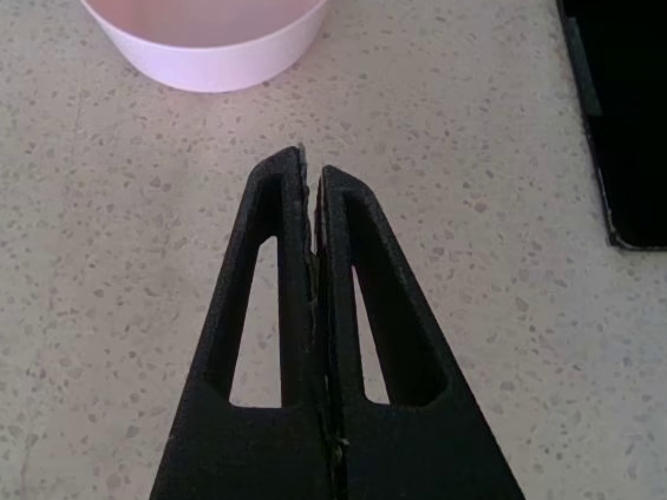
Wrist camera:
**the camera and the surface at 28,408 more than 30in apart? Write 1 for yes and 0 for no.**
0

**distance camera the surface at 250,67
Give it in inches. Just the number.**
12.7

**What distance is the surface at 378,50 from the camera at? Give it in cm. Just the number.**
36.0

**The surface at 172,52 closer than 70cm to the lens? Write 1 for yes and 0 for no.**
1

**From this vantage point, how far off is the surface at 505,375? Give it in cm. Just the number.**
29.7

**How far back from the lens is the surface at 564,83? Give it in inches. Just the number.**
14.0

